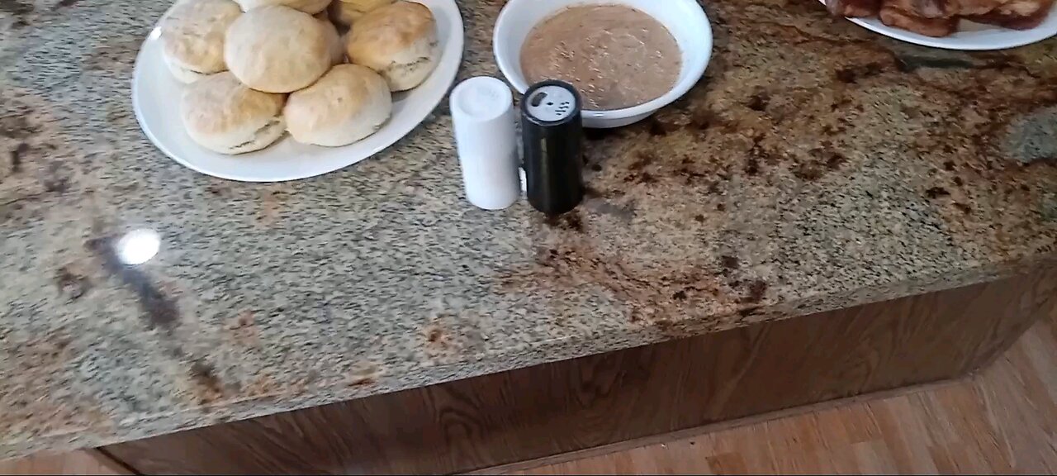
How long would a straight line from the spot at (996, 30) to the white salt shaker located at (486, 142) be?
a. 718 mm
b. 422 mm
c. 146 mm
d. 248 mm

b.

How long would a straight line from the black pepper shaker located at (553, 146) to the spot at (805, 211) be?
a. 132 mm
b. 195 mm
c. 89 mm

b.

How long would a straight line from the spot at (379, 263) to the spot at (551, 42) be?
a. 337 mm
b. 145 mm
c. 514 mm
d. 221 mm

d.

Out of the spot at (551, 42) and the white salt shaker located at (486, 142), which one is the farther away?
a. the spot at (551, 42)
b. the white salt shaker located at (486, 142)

a.

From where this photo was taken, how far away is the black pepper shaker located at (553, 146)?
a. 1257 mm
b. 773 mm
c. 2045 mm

b.

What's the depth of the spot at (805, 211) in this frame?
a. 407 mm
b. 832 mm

b.

